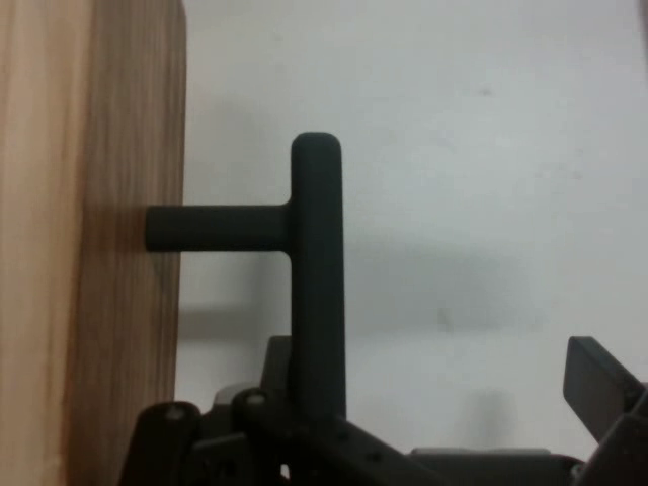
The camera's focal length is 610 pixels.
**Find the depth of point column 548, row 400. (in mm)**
246 mm

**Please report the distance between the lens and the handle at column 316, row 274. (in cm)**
13.8 cm

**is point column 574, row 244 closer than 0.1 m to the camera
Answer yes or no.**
no

